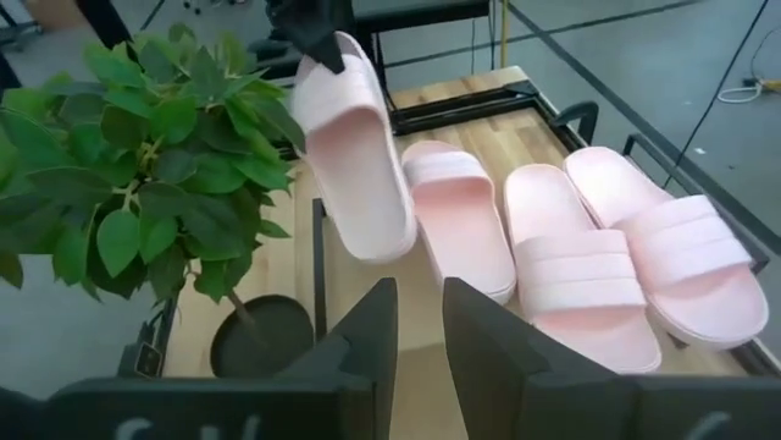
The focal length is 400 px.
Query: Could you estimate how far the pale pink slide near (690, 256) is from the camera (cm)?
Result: 34.2 cm
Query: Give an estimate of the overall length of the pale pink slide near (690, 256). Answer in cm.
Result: 22.9 cm
